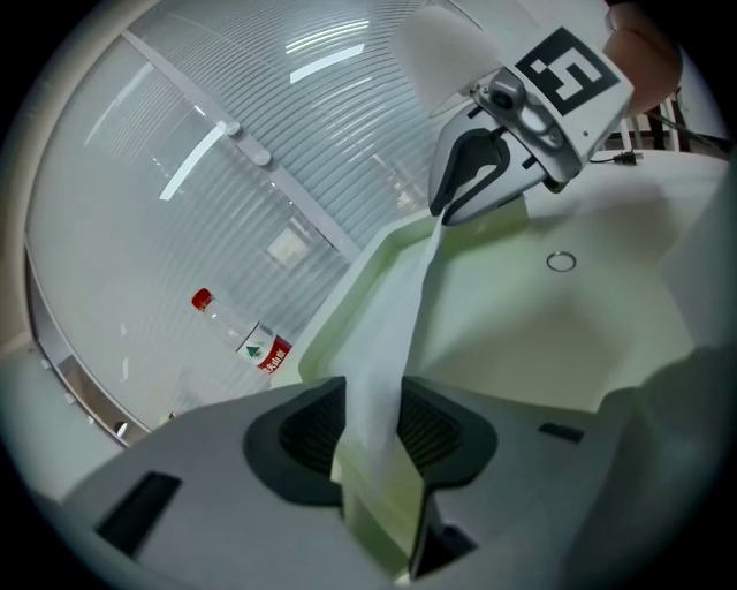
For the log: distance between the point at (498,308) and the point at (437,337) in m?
0.059 m
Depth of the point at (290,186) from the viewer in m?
I'd say 0.257 m.
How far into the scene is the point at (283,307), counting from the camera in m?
0.346 m.
